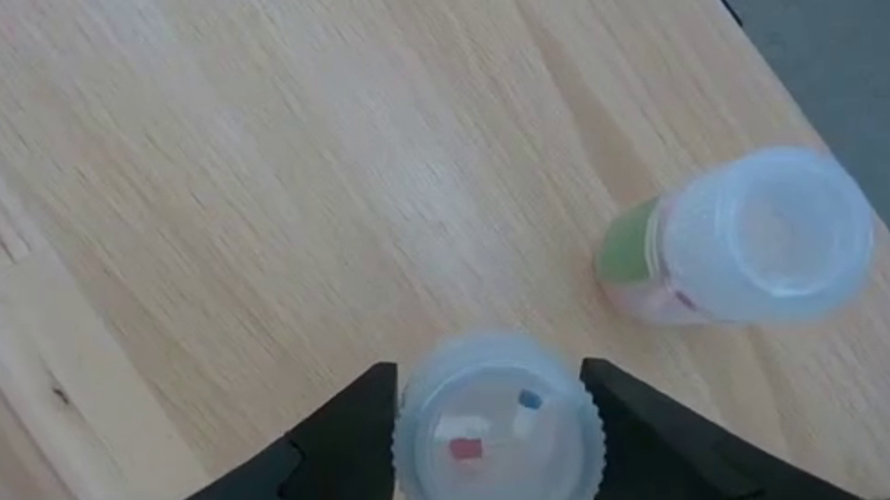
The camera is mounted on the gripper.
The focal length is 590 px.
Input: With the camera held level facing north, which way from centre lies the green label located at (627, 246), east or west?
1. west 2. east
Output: 2
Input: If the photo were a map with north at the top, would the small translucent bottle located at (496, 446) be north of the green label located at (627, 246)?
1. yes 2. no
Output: 2
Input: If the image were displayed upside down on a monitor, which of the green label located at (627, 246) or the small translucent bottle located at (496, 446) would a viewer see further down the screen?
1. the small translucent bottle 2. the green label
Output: 2
